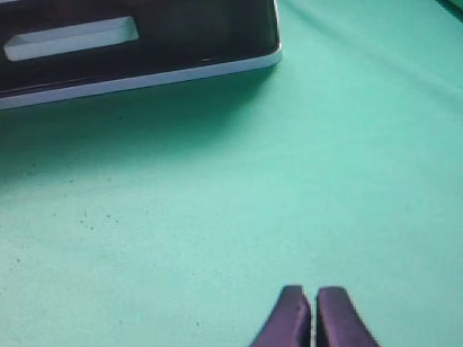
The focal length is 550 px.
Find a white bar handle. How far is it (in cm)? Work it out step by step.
Location: (54, 42)
Opposite edges: (4, 50), (135, 28)
Size in the image = √((135 - 4)² + (50 - 28)²) = 133 px
Actual size ≈ 10.1 cm
Distance = focal length · actual size / size in the image = 550 · 10.1 / 133 = 41.8 cm
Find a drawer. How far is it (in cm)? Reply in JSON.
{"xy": [214, 17], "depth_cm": 46.3}
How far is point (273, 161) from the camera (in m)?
0.386
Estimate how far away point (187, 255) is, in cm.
32.7
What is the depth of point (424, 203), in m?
0.336
